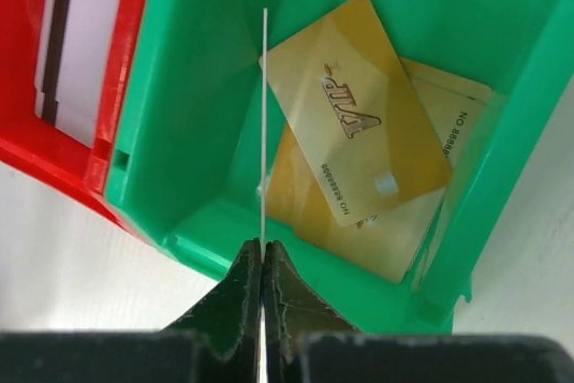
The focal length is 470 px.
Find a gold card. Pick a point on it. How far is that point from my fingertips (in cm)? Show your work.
Where the fingertips would meet: at (263, 249), depth ~ 15.0 cm
Gold card: at (338, 82), depth ~ 19.8 cm
Ahead = object depth - fingertip depth = 19.8 - 15.0 = 4.8 cm
Right of the fingertips ~ 3.2 cm
Down from the fingertips ~ -6.6 cm
Total distance = sqrt(ahead**2 + right**2 + down**2) = sqrt(4.8**2 + 3.2**2 + (-6.6)**2) = 8.8 cm
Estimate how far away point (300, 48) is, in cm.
19.8
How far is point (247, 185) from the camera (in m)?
0.223
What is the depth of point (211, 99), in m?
0.184
